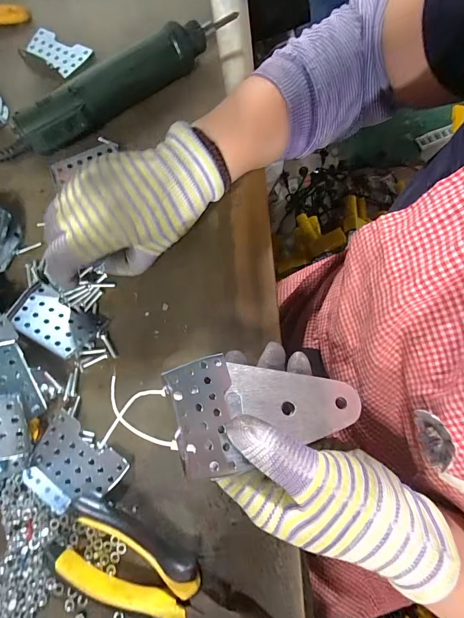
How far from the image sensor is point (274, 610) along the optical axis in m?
0.233

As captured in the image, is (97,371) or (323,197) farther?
(323,197)

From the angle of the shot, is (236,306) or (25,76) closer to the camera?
(236,306)

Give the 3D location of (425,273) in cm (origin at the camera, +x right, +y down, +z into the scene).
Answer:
(11.8, -2.2, 19.9)

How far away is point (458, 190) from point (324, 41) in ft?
0.602

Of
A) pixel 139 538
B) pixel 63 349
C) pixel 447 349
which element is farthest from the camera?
pixel 63 349

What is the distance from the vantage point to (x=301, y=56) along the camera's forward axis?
0.892ft

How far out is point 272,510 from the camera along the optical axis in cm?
18.3

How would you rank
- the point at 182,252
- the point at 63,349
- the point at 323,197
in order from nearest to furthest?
the point at 63,349
the point at 182,252
the point at 323,197

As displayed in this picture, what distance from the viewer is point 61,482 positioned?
25.0cm

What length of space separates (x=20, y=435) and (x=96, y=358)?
7.6 centimetres

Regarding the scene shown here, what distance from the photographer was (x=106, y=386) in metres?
0.273

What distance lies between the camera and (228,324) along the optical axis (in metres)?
0.281

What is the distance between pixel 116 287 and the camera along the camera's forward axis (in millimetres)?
294

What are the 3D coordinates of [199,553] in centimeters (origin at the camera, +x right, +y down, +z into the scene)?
(-2.4, 18.0, 24.0)

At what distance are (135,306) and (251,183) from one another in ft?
0.536

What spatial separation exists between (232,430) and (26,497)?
0.186 metres

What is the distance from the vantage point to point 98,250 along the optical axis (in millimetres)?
230

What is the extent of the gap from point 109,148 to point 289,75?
0.574 feet

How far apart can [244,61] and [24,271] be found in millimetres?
322

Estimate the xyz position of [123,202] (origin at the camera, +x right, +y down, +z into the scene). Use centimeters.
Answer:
(-7.3, -7.2, 22.2)

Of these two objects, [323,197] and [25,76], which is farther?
[323,197]

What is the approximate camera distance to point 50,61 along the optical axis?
1.145 ft
